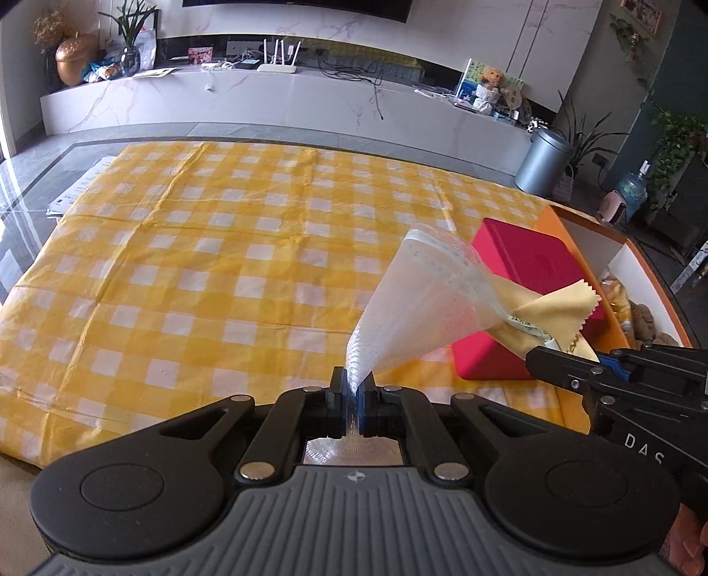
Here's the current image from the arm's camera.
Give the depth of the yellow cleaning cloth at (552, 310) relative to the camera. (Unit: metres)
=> 0.159
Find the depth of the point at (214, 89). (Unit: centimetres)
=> 136.3
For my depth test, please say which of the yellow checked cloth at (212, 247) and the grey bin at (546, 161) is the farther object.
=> grey bin
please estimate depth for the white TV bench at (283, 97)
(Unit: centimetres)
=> 144.9
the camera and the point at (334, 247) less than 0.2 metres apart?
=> No
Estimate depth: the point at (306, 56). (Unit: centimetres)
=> 148.5
